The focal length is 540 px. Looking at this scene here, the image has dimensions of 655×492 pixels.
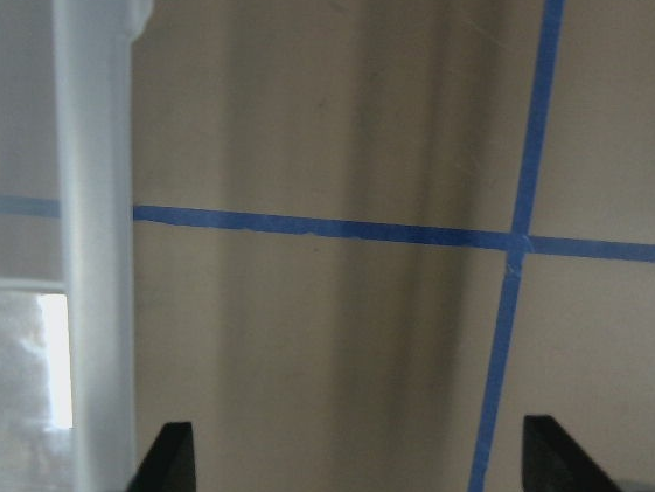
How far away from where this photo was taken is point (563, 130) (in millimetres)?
286

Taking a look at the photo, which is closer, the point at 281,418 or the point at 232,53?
the point at 232,53

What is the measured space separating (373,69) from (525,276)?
141 millimetres

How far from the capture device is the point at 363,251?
302 mm

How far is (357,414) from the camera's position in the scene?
0.327 meters

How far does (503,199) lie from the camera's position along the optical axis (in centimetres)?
29.5

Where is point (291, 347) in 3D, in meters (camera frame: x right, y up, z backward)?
(-0.021, -0.059, -0.316)

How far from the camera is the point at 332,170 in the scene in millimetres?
291

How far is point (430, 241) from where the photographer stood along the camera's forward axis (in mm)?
301

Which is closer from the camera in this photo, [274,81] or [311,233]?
[274,81]

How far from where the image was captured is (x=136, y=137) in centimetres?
28.6

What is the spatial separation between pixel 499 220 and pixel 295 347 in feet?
0.443

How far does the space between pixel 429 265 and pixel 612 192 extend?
105mm

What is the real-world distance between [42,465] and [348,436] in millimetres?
192

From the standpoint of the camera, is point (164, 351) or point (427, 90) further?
point (164, 351)

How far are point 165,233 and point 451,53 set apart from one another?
0.180m

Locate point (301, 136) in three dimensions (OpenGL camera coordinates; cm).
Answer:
(-1.4, 5.8, -28.6)

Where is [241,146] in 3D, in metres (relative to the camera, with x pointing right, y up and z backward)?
(-0.046, 0.053, -0.287)

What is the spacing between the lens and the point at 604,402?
32.5cm

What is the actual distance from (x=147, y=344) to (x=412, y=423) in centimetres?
16.4

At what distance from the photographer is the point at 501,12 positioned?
27.2 cm
